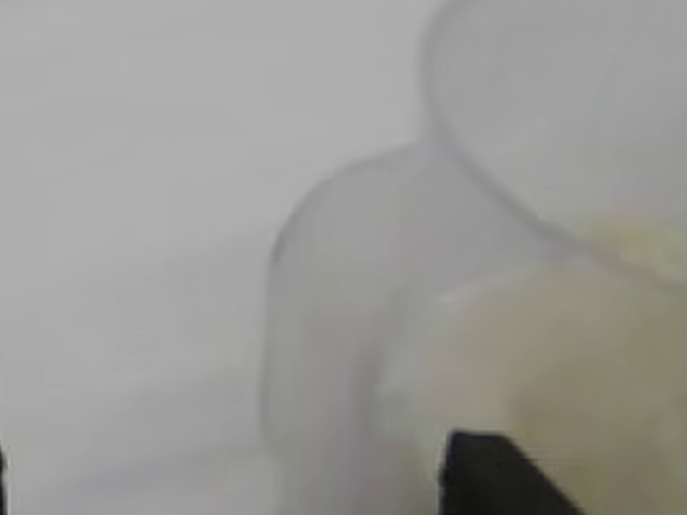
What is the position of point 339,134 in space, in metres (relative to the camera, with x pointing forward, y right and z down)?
(0.264, -0.001, -0.024)

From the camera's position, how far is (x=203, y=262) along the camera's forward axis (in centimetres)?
22.7

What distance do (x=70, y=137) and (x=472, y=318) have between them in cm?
8.9

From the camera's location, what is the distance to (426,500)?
189 mm

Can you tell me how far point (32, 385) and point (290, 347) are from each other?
0.041m

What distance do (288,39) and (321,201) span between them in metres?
0.062

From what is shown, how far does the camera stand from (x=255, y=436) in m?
0.195

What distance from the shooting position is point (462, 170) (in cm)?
25.7

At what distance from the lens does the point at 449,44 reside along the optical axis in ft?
0.972

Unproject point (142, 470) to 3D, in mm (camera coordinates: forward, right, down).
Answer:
(188, -29, 30)

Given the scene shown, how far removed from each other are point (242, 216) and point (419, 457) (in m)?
0.064

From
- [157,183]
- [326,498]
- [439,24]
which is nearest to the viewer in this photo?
[326,498]

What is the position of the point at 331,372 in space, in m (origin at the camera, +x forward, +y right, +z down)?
(0.208, -0.002, 0.018)

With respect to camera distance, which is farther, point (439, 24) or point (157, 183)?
point (439, 24)

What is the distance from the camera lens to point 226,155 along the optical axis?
255mm

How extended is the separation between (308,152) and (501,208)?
0.127 ft

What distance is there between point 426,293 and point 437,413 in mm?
29

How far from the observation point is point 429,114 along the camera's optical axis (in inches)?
10.72

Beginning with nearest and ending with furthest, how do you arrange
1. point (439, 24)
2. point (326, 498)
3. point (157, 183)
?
point (326, 498) → point (157, 183) → point (439, 24)

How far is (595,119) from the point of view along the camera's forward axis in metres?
0.275

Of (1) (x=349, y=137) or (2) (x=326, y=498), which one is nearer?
(2) (x=326, y=498)

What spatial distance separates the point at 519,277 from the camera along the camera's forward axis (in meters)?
0.231
